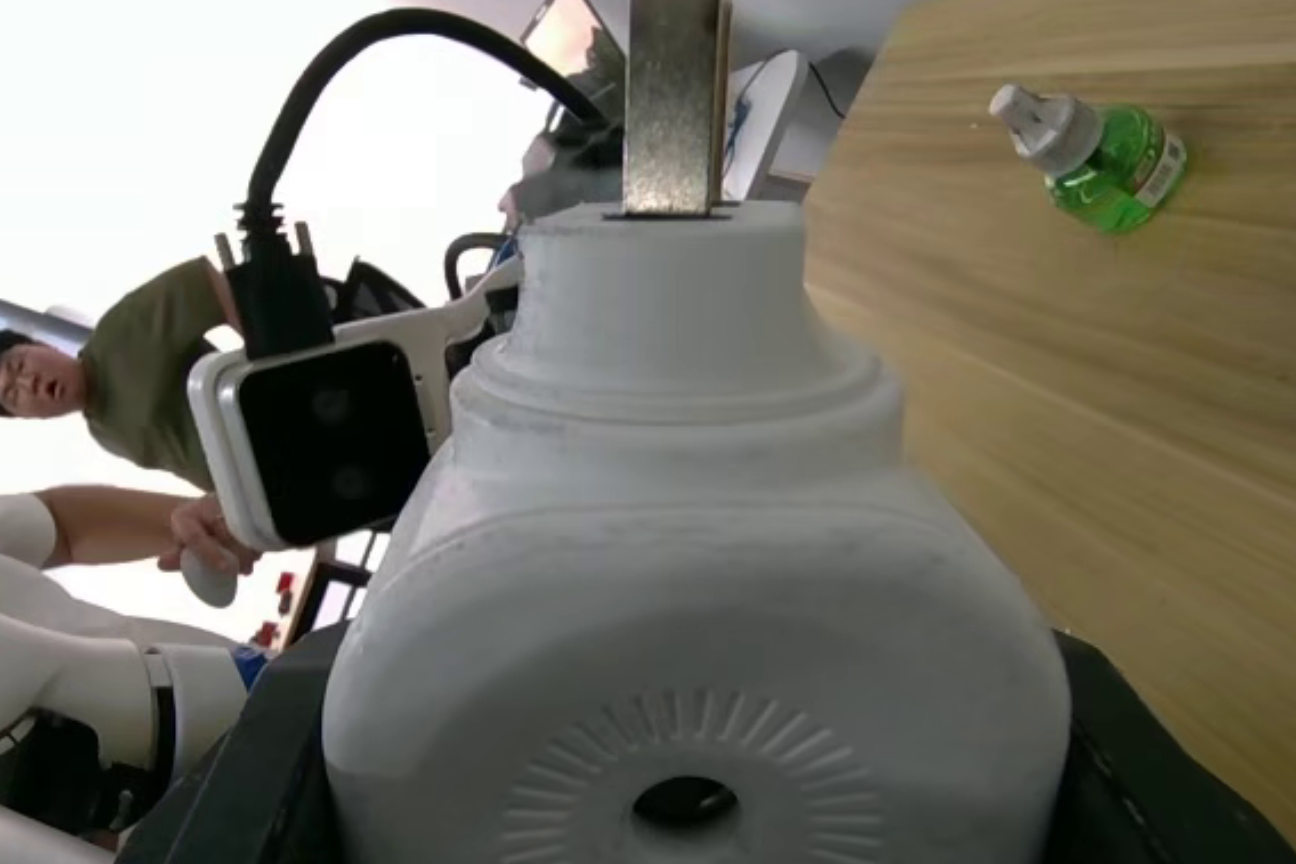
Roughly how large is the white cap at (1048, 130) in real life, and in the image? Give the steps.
True span ≈ 4.5 cm
Edges: (994, 103), (1092, 152)
Span in pixels = √((1092 − 994)² + (152 − 103)²) = 110 px
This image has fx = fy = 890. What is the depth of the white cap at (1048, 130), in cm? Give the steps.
Depth = focal length × true span / span in pixels = 890 × 4.5 / 110 = 36.4 cm
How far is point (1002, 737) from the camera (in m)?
0.06
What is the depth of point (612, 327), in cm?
6.5
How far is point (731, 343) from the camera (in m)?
0.06
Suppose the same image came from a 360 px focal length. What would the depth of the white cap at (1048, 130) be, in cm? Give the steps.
Depth = focal length × true span / span in pixels = 360 × 4.5 / 110 = 14.7 cm
